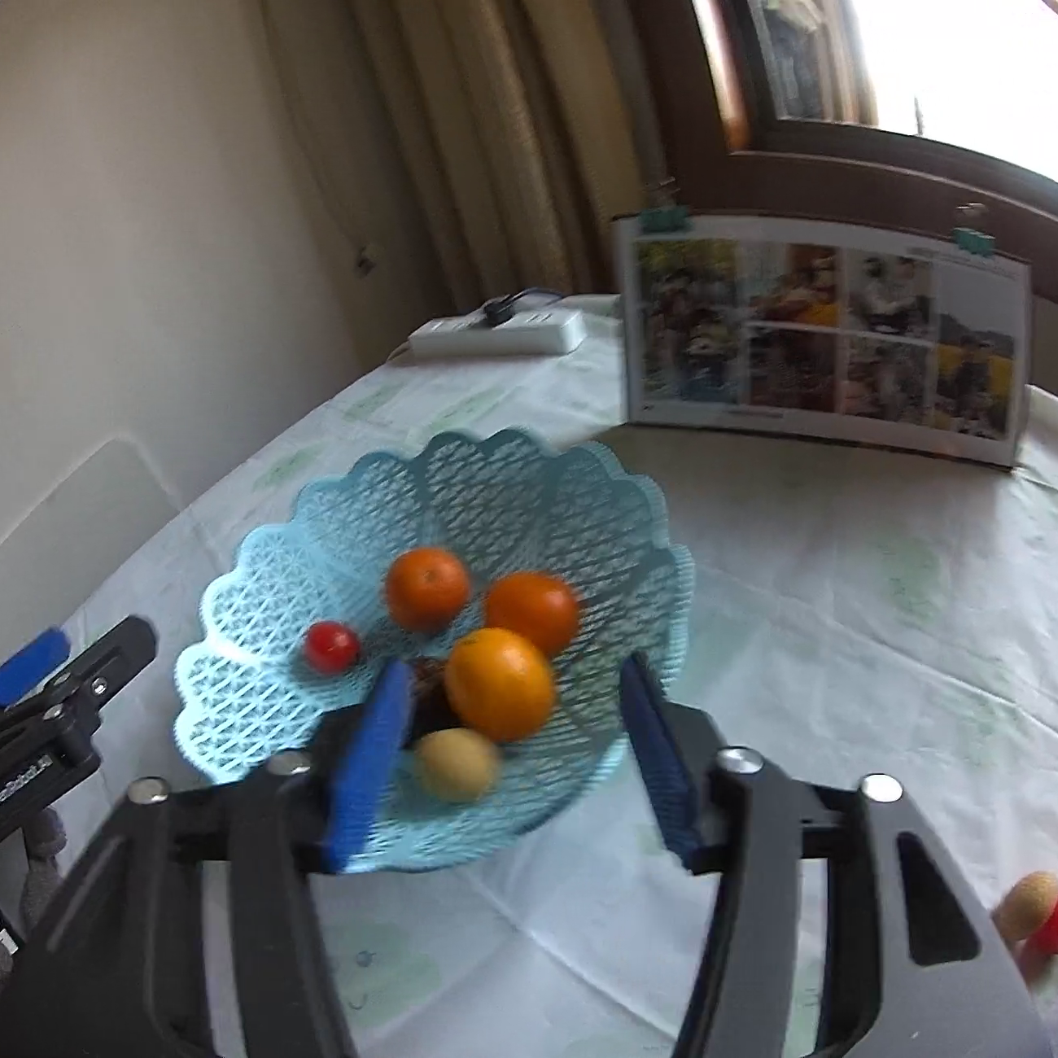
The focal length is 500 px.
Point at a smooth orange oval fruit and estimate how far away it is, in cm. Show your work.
Pixel: (498, 677)
Endpoints: (450, 651), (549, 717)
Span in pixels = √((549 - 450)² + (717 - 651)²) = 119 px
True span ≈ 4.2 cm
Depth = focal length · true span / span in pixels = 500 · 4.2 / 119 = 17.6 cm
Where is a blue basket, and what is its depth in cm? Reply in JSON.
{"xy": [511, 504], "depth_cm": 25.7}
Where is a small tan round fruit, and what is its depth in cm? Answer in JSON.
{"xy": [457, 762], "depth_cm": 15.3}
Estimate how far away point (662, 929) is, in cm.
12.1
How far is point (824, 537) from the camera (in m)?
0.22
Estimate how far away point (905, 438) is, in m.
0.24
